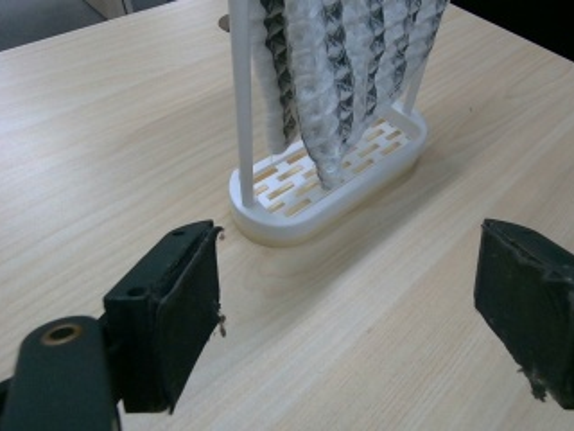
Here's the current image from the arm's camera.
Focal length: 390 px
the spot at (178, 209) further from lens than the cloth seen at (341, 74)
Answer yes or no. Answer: Yes
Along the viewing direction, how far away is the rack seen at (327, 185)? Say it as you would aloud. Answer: Eighteen centimetres
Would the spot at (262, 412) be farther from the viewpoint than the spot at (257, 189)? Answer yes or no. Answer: No
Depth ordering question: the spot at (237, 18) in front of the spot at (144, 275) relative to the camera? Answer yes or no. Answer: No
